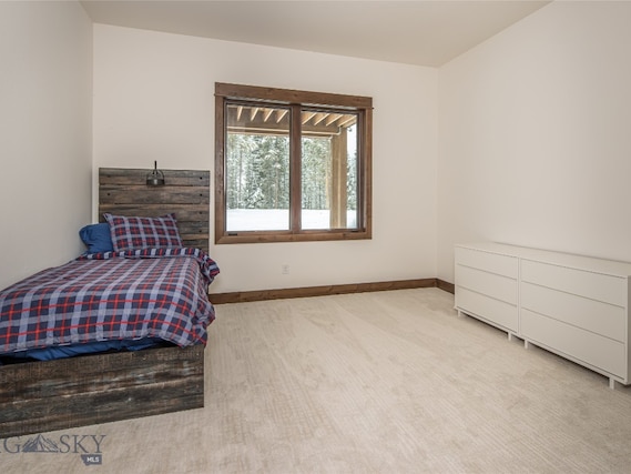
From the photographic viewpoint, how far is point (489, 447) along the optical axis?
64.3 inches

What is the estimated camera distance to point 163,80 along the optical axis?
3.86m

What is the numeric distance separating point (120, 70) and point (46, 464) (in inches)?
133

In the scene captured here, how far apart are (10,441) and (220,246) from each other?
2.47 meters

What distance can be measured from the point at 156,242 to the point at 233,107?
1.66 meters

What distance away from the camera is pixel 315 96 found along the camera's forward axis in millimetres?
4248

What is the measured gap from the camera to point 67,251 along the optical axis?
309 centimetres

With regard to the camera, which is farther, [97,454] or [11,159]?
[11,159]

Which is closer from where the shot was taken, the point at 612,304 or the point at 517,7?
the point at 612,304

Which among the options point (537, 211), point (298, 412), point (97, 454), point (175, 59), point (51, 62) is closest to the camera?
point (97, 454)

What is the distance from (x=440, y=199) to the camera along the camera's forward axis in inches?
186

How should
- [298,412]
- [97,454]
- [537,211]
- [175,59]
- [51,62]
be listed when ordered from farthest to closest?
[175,59]
[537,211]
[51,62]
[298,412]
[97,454]

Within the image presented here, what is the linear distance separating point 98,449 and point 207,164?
9.36ft

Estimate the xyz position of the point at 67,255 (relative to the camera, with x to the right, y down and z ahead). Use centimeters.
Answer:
(-193, 15, 308)

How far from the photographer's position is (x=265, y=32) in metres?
3.77

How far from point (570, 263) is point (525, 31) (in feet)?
7.14

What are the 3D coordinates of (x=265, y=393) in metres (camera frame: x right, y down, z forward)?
(-0.27, 0.86, 2.14)

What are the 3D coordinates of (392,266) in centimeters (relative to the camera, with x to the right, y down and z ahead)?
(93, 36, 468)

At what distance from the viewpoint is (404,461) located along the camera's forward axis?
5.12 ft

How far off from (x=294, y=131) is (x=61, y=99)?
2131 millimetres

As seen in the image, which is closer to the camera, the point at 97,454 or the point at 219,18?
the point at 97,454

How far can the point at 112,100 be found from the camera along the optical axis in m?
3.74

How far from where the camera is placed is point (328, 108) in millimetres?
4427
